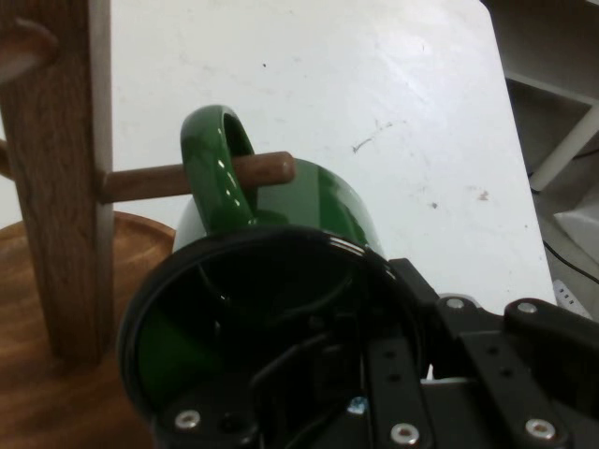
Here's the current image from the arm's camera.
Ranking the spot at (522, 146) and the spot at (279, 85) by depth, the farther comes out as the spot at (522, 146).
The spot at (386, 217) lies at roughly 39.5 centimeters from the camera.
From where the picture was taken, the spot at (255, 45) is about 46.1 centimeters away.
The spot at (506, 266) appears at a camera distance of 40.1 centimeters.
The vector from the spot at (279, 85) to the spot at (255, 45) has a length of 4.7 centimeters.
As for the spot at (188, 422) and the spot at (95, 388), the farther away is the spot at (95, 388).
